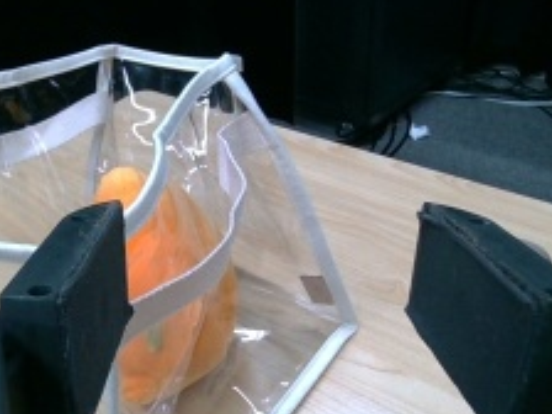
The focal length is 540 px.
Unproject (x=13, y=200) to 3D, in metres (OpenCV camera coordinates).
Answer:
(-0.244, -0.006, 0.476)

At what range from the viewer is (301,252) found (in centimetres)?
36.6

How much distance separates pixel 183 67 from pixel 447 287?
0.38 meters

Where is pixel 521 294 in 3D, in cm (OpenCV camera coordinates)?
(3.3, 1.2, 7.6)

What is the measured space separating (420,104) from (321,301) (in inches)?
66.22

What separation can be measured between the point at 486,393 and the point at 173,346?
23.4cm

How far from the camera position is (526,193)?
1.52m

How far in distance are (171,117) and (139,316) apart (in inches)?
3.96

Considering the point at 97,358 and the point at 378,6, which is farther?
the point at 378,6

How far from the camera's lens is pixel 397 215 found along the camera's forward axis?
0.50 meters

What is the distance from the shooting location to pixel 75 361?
72mm

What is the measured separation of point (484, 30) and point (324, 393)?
6.398ft

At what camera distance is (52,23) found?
42.63 inches

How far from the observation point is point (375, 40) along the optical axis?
4.964 ft

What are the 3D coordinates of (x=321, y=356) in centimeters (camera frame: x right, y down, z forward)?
(3.1, 10.4, 37.4)

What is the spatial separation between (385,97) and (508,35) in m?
0.63

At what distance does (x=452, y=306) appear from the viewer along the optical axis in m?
0.09

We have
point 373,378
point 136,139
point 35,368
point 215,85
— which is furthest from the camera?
point 136,139

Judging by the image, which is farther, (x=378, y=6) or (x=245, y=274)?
(x=378, y=6)

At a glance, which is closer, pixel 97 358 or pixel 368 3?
pixel 97 358

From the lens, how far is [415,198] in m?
0.52

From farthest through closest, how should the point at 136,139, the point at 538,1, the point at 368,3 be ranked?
1. the point at 538,1
2. the point at 368,3
3. the point at 136,139

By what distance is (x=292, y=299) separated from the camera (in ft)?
1.39
